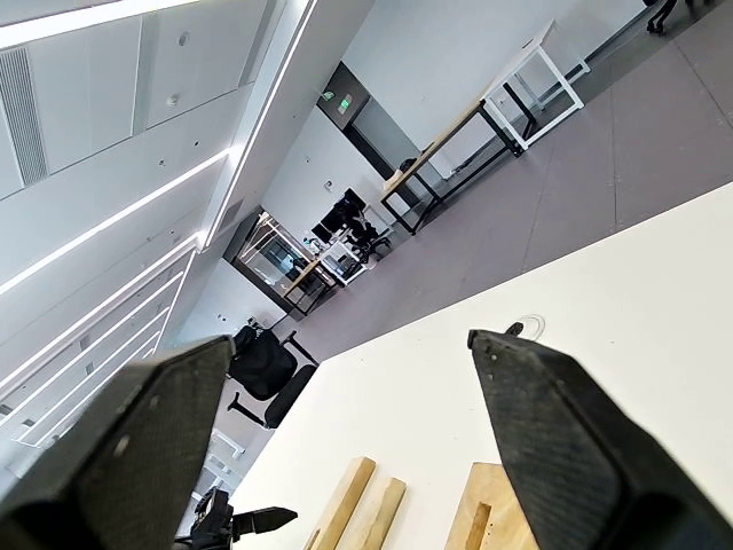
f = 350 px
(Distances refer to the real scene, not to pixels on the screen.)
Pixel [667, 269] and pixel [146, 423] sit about 0.403 meters from each other.
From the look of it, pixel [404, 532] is 0.341 meters from the camera.
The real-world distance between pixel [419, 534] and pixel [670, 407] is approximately 0.230 meters.
